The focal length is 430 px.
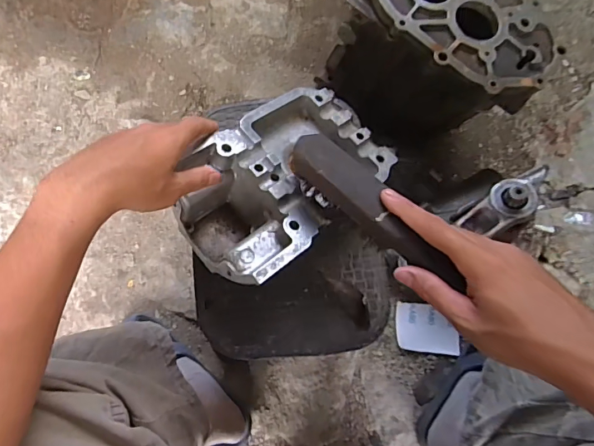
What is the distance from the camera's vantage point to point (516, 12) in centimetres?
60.8

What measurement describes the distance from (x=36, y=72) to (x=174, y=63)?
0.274 metres

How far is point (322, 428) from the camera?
69.5 centimetres

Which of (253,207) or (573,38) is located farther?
(573,38)

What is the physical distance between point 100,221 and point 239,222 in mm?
193

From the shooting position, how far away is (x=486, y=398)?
24.14 inches

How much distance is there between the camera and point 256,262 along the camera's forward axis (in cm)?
38.3

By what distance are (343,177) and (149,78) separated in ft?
1.863

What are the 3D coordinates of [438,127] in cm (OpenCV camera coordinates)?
(22.5, -16.2, 75.2)

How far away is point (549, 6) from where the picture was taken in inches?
34.53

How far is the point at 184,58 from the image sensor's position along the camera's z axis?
78.4 centimetres

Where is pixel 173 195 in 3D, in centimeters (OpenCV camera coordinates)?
(-10.0, -2.2, 32.7)

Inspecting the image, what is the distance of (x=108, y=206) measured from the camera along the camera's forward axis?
10.74 inches

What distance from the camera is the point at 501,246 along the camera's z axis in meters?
0.338

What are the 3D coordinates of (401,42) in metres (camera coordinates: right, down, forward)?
(0.134, -0.244, 0.588)

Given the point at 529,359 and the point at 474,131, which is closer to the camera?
the point at 529,359

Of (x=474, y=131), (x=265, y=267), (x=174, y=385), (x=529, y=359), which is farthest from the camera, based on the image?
(x=474, y=131)

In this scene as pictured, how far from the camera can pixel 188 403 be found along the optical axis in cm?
50.0

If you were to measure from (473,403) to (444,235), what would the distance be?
0.383 metres

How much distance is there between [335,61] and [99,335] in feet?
1.767

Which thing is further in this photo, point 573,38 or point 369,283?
point 573,38

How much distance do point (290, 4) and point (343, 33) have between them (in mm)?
258

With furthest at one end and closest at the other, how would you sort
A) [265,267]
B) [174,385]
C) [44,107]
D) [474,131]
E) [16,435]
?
[474,131] > [44,107] > [174,385] > [265,267] > [16,435]
